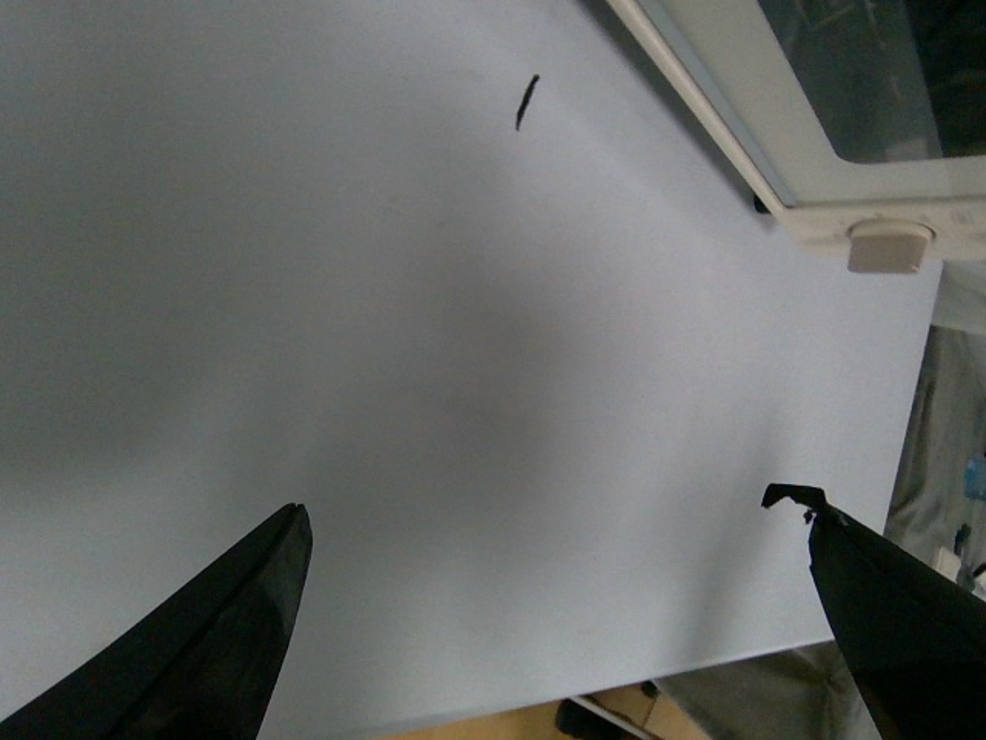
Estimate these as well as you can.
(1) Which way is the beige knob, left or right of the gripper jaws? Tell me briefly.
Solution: Horizontally, the beige knob is offset from the gripper to the right.
